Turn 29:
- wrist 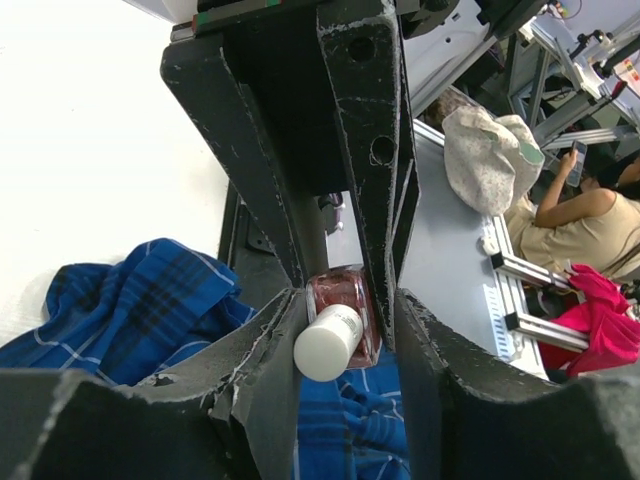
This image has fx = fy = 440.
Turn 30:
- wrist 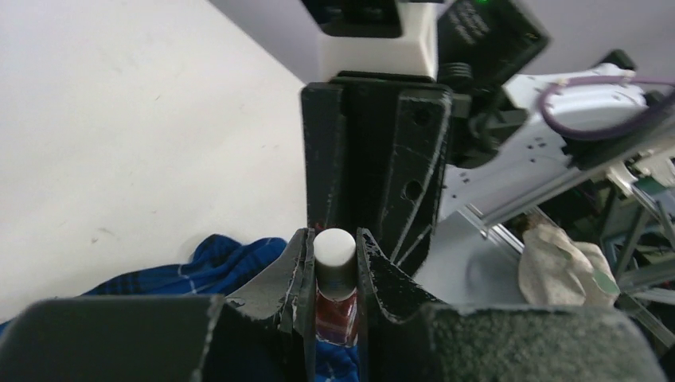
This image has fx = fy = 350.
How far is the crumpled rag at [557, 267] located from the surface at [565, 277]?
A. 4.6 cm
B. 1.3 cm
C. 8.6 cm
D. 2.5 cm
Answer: D. 2.5 cm
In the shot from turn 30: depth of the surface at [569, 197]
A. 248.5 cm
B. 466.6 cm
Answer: A. 248.5 cm
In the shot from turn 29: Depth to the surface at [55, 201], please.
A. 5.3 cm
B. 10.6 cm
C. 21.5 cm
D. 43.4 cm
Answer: D. 43.4 cm
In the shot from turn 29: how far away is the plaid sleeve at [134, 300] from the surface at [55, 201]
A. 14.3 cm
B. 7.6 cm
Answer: A. 14.3 cm
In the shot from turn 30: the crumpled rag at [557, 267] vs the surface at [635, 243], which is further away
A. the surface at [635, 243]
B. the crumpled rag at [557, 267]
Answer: A. the surface at [635, 243]
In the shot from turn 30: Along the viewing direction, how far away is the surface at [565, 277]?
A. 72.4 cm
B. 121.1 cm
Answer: A. 72.4 cm
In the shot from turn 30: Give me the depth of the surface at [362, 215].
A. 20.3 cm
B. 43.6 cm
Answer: A. 20.3 cm
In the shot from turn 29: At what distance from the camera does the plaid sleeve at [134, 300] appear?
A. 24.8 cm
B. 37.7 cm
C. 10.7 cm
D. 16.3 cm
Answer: B. 37.7 cm
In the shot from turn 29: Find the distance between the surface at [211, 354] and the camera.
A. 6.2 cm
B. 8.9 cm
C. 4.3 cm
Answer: B. 8.9 cm
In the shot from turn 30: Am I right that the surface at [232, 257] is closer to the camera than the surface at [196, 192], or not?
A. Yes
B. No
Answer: A. Yes
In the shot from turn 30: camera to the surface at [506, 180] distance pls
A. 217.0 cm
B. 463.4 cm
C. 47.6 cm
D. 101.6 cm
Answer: C. 47.6 cm
